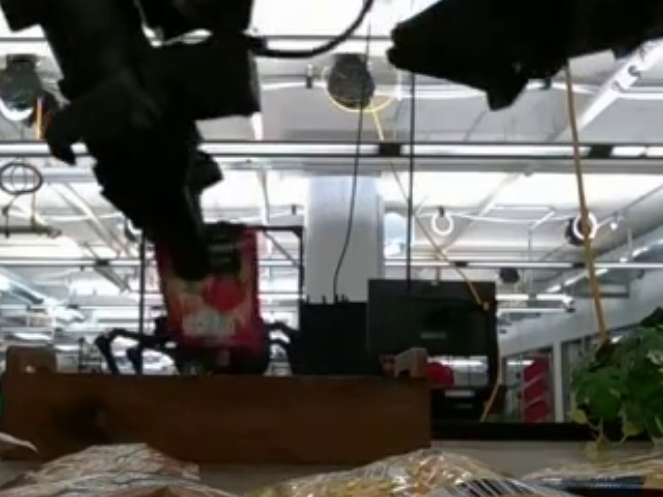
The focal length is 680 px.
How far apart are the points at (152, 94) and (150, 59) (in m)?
0.067
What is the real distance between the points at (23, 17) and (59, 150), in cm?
15.5
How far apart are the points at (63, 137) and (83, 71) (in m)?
0.091
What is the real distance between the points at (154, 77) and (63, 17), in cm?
7.0
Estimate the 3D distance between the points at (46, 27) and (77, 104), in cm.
11.9
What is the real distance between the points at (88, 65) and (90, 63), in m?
0.002
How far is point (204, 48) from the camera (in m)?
0.397
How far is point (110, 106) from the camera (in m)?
0.334
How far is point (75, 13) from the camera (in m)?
0.406
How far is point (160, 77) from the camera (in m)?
0.397
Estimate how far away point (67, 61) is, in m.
0.413
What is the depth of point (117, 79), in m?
0.334
